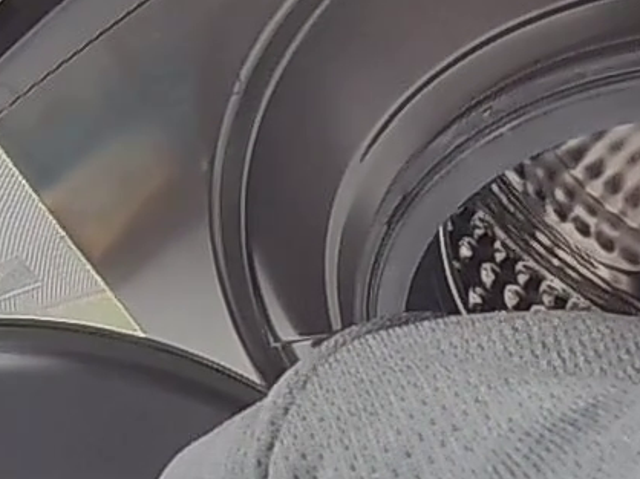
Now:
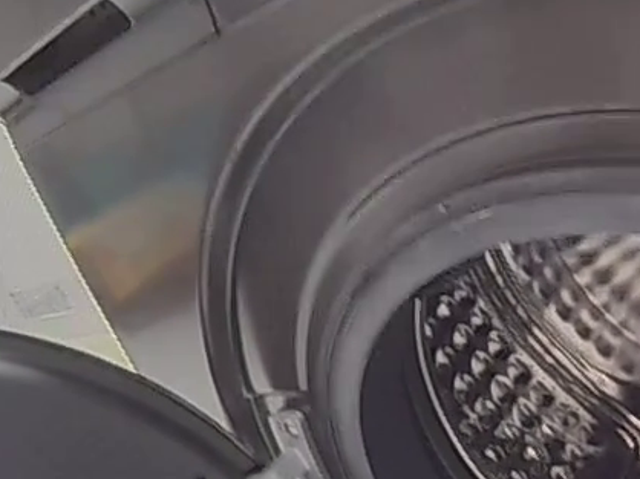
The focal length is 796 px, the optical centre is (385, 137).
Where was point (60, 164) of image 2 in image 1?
[30, 128]
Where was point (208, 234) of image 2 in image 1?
[216, 178]
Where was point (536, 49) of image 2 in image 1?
out of view
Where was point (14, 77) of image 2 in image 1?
out of view
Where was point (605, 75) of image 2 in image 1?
out of view
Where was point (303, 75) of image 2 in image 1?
out of view
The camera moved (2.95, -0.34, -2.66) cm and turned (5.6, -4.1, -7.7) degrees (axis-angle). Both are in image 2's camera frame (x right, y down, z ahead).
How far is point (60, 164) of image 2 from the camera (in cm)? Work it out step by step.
Same point in image 1: (30, 128)
Lens distortion: too large to triangulate
Depth ~ 41.0 cm
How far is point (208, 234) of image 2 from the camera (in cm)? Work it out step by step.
Same point in image 1: (216, 178)
Lens distortion: small
Corrected for the turn = (216, 178) rotated by (-5.6, 4.1, 7.7) degrees = (264, 236)
Parallax in x = 264 - 208 = 56 px
Pixels from centre = 264 - 385 = -121 px
Depth = (focal length * move right - pixels from centre * move ahead) / parallax = (796 * 2.95 - (-121) * (-2.66)) / 56 = (2348.2 - 321.86) / 56 = 2026.34 / 56 = 36.2 cm
